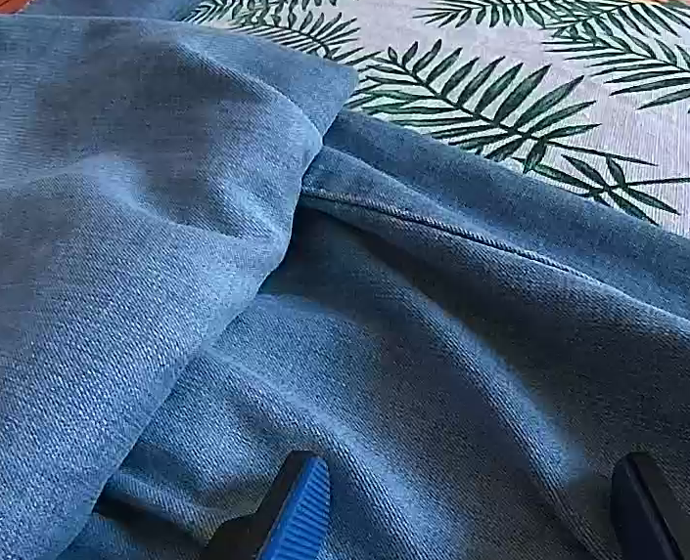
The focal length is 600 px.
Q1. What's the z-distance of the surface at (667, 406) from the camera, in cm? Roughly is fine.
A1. 11

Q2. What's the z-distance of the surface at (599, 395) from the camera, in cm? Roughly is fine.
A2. 11

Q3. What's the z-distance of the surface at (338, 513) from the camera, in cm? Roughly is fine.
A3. 11

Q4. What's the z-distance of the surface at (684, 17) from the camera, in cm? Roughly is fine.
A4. 28

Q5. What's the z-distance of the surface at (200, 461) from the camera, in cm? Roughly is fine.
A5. 12

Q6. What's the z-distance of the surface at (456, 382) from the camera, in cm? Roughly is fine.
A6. 12

